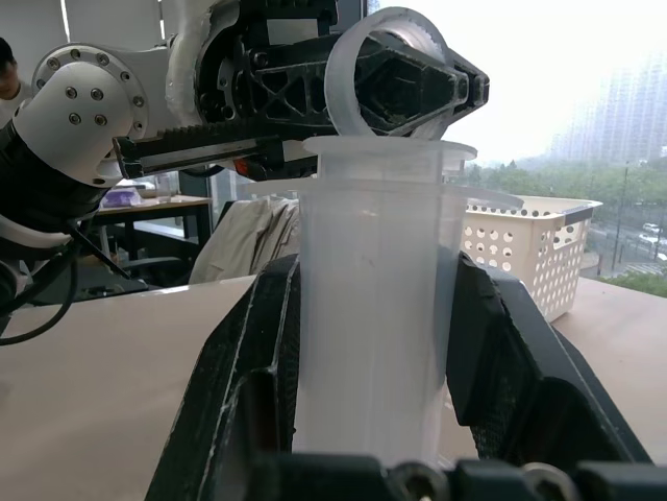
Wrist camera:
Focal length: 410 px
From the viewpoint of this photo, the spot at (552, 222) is 365 mm away.
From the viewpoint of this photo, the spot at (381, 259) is 79 mm away.
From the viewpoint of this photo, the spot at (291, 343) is 76 mm away.
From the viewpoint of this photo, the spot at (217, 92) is 142 mm away.
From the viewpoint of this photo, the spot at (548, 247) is 380 mm away.
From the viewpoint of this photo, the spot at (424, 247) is 79 mm away.
